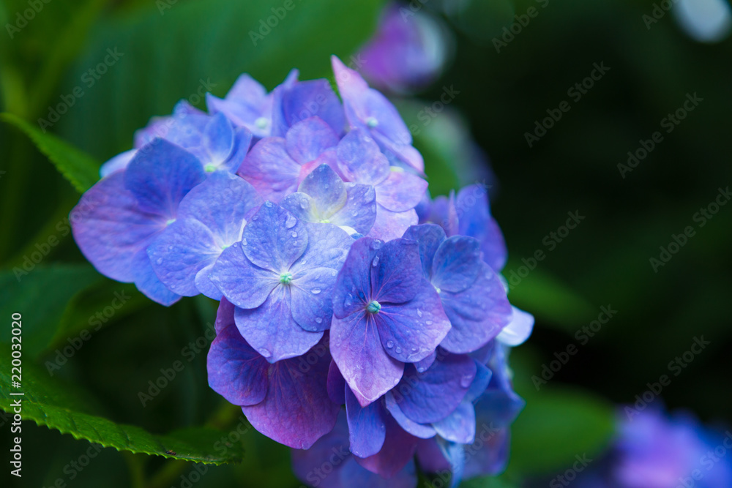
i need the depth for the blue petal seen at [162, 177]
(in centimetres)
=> 25.3 centimetres
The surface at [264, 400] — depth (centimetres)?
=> 23.9 centimetres
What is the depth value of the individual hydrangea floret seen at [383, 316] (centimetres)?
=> 24.4 centimetres
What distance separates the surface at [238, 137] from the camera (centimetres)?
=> 25.8 centimetres
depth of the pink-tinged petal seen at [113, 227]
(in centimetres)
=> 25.9 centimetres
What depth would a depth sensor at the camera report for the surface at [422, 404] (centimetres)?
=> 24.9 centimetres
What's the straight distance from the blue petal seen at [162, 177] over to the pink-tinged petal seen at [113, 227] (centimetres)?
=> 2.0 centimetres
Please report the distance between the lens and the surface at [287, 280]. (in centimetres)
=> 23.5 centimetres
